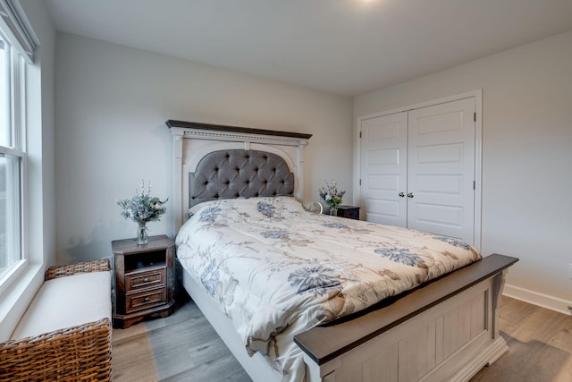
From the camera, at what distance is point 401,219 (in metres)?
3.71

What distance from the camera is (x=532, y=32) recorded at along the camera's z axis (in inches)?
95.0

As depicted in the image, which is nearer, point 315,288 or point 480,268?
point 315,288

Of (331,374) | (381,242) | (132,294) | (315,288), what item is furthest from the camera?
(132,294)

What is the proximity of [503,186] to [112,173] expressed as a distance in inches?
151

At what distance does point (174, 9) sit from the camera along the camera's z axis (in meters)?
2.07

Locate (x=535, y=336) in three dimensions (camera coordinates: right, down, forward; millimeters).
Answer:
(1881, 1097, 2086)

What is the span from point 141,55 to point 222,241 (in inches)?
81.7

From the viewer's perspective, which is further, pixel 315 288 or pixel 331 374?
pixel 315 288

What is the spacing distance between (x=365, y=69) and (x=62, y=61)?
9.72 ft

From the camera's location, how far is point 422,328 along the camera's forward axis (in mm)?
1354

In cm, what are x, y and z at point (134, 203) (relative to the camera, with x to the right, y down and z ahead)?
(-127, 11, 233)

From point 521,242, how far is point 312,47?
2791 millimetres

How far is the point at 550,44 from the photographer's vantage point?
2.50m

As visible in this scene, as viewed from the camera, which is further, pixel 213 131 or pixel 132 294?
pixel 213 131

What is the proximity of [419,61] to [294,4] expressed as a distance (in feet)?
5.53

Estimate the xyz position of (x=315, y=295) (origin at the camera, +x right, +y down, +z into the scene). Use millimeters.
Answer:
(114, 412, 1091)

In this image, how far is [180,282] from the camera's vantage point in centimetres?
272

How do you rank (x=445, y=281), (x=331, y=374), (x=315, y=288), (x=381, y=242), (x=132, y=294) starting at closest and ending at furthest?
(x=331, y=374) < (x=315, y=288) < (x=445, y=281) < (x=381, y=242) < (x=132, y=294)

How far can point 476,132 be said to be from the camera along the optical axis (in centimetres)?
300

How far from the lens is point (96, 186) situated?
8.18ft

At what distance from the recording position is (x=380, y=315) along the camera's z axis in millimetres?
1134

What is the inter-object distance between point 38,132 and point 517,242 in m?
4.13
